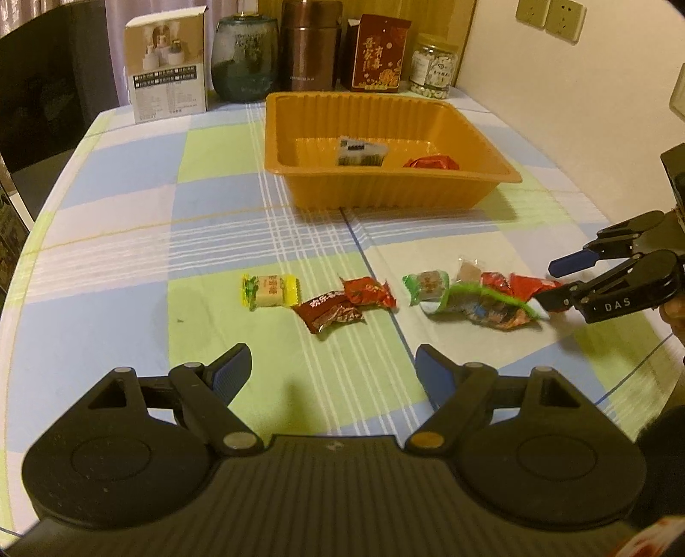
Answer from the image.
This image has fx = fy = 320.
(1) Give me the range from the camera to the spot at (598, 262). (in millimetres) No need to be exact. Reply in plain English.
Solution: The z-distance from the camera to the spot at (598, 262) is 327 mm.
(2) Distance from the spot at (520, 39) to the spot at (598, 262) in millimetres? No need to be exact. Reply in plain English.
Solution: The segment joining the spot at (598, 262) and the spot at (520, 39) has a length of 501 mm.
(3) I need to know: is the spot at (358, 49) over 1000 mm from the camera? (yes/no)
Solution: no
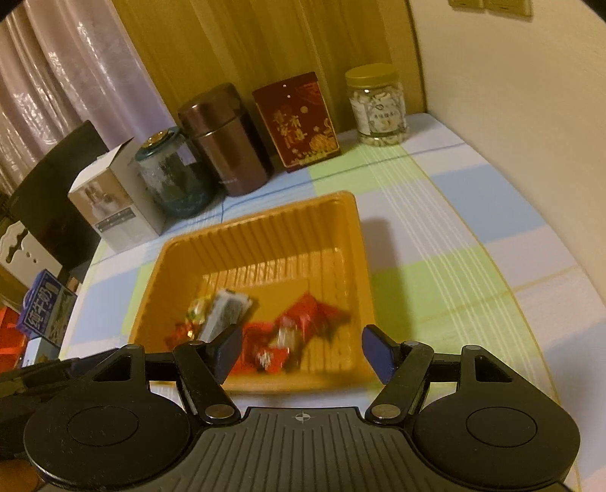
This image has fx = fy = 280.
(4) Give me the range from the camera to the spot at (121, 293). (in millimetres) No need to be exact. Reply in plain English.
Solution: The z-distance from the camera to the spot at (121, 293) is 443 mm.
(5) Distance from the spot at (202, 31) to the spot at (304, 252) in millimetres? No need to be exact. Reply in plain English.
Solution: The segment joining the spot at (304, 252) and the spot at (202, 31) has a length of 434 mm.
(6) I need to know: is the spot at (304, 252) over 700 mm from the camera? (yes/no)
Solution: no
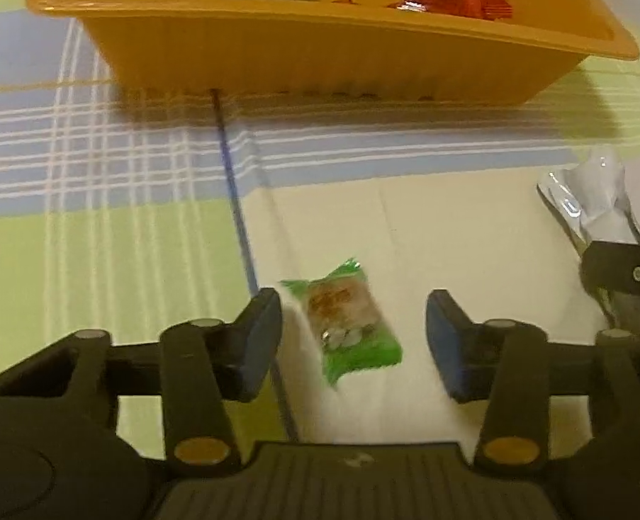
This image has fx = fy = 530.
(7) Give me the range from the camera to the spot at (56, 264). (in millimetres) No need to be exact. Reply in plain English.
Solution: The z-distance from the camera to the spot at (56, 264) is 180 mm.
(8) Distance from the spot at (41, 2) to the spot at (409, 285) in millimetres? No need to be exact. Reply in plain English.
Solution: The segment joining the spot at (409, 285) and the spot at (41, 2) has a length of 174 mm.
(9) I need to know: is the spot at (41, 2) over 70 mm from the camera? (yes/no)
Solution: yes
